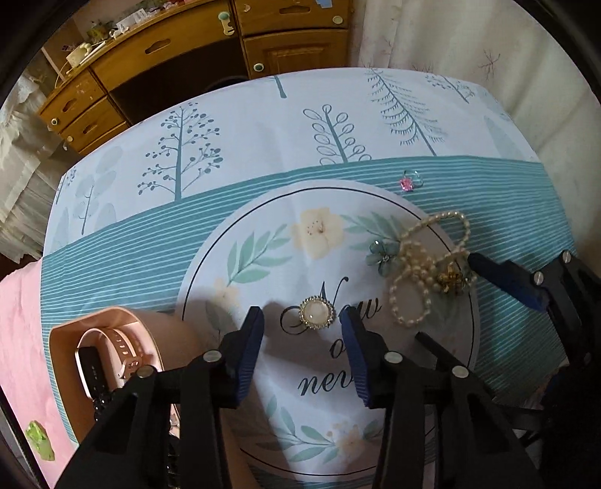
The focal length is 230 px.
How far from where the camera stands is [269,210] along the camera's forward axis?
148mm

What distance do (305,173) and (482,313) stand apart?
161 millimetres

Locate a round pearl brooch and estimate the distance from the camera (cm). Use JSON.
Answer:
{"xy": [316, 312], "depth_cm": 12.9}

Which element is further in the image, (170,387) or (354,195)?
(354,195)

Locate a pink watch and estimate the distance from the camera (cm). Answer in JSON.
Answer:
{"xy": [113, 357], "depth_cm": 10.6}

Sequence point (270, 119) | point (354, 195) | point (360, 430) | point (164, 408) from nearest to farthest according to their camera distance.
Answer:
point (164, 408), point (360, 430), point (354, 195), point (270, 119)

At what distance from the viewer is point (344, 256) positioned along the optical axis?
0.137 m

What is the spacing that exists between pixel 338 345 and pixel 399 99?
228 mm

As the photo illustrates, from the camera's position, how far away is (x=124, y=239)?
14.9 cm

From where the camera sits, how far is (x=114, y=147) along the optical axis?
0.183m

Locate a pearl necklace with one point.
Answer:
(425, 263)

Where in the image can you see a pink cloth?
(23, 339)

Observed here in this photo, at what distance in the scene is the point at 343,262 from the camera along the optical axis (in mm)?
136

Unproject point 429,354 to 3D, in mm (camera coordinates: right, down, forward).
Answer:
(80, 62, 118)

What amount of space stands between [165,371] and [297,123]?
0.189m

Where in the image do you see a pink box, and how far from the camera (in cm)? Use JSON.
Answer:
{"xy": [113, 339], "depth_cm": 11.2}

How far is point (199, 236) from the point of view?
0.145 m

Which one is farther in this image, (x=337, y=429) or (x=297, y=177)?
(x=297, y=177)

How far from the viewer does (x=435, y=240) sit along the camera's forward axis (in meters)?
0.137

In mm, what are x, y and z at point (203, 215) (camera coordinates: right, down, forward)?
(-67, -28, 150)

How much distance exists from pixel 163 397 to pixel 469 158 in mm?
264

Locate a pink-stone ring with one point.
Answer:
[409, 182]

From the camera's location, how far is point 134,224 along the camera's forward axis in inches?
5.98
